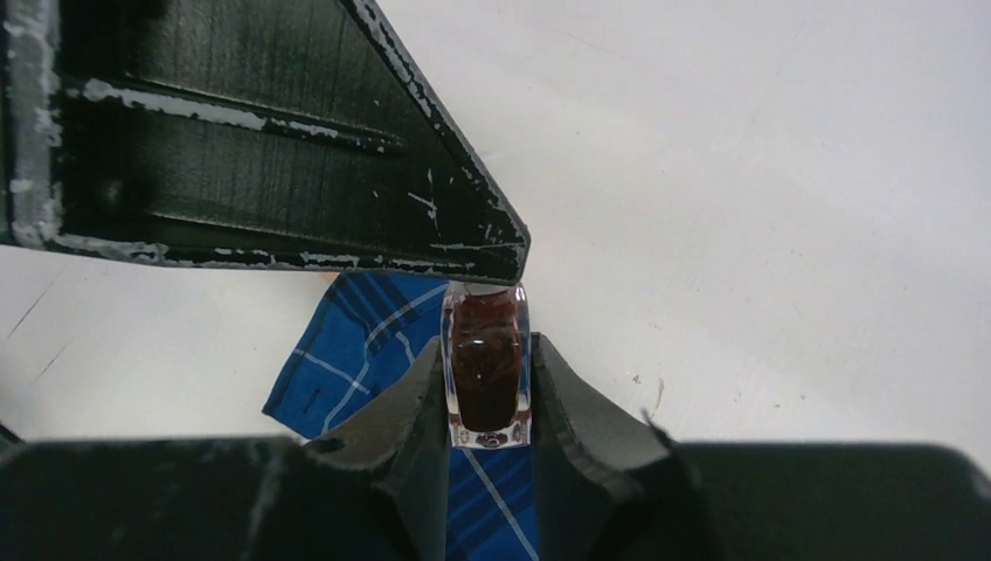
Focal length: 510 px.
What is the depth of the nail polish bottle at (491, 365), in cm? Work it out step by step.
Real span: about 1.9 cm
Opposite edges: (444, 365), (529, 365)
Span in the image = 529 - 444 = 85 px
Distance = focal length * real span / span in the image = 510 * 1.9 / 85 = 11.4 cm
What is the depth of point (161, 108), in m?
0.07
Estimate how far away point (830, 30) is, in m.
0.38
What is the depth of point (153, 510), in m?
0.03
